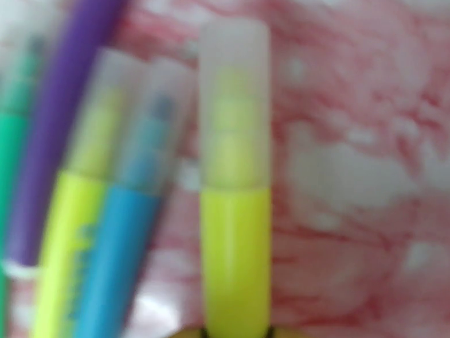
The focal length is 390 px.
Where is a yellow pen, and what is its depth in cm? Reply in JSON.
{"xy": [235, 46], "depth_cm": 7.4}
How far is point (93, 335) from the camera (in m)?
0.100
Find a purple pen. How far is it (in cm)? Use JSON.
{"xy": [100, 6], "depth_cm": 9.8}
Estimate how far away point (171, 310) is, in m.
0.111
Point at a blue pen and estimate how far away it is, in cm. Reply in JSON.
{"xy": [133, 201], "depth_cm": 9.9}
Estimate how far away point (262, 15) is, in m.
0.105
